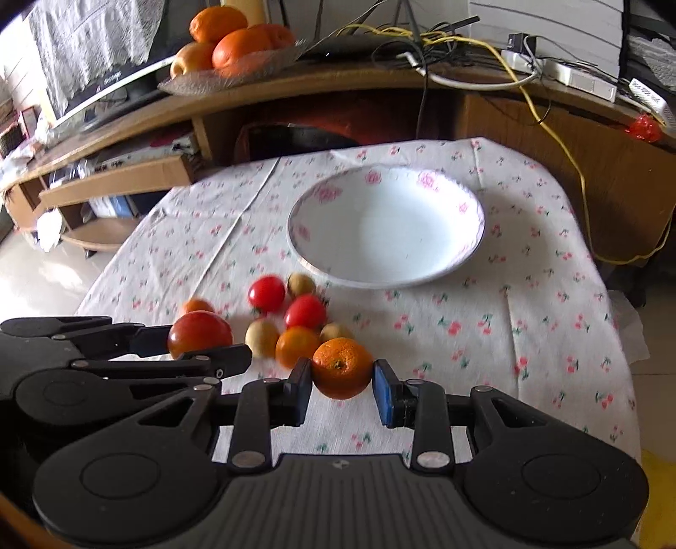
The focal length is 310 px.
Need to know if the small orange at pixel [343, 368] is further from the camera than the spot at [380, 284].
no
